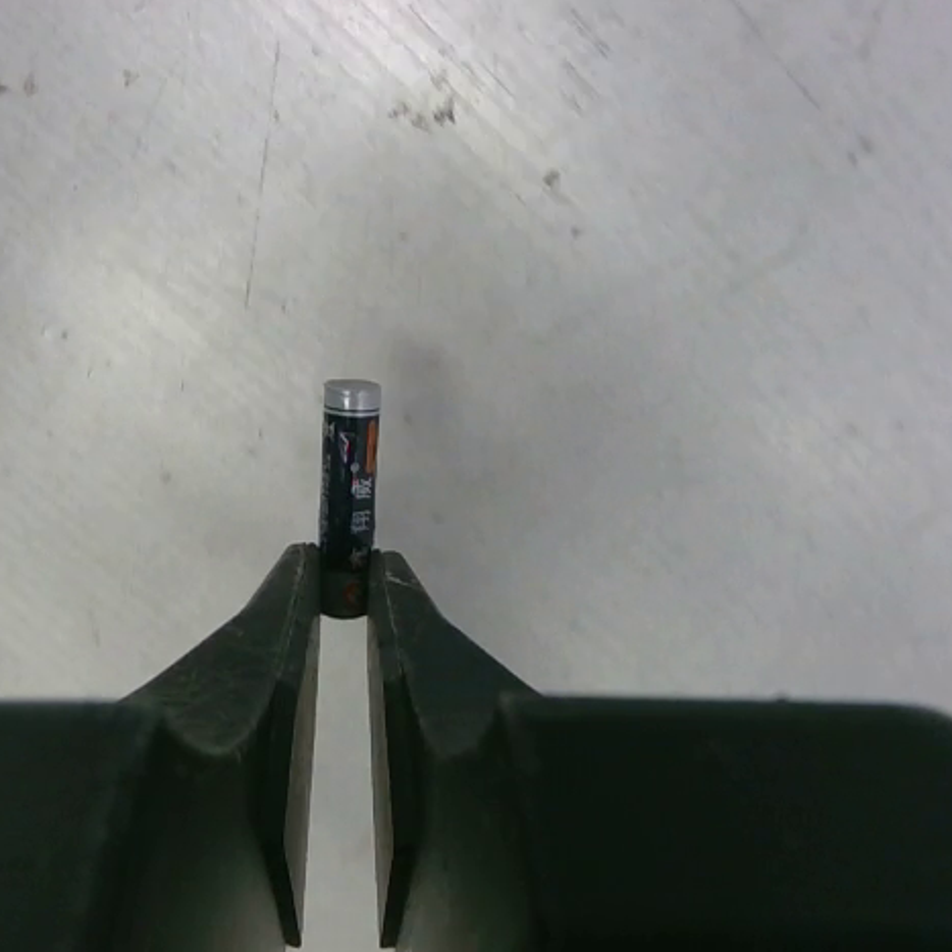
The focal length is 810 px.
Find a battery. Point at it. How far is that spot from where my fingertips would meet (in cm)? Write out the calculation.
Where the fingertips would meet: at (342, 567), depth ≈ 14.9 cm
Battery: at (351, 402), depth ≈ 13.4 cm
Ahead = object depth - fingertip depth = 13.4 - 14.9 = -1.5 cm
Right of the fingertips ≈ 0.2 cm
Down from the fingertips ≈ -2.9 cm
Straight-line distance = √(ahead² + right² + down²) = √((-1.5)² + 0.2² + (-2.9)²) = 3.3 cm
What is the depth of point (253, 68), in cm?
14.8
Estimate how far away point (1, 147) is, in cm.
15.5
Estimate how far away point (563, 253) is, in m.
0.156
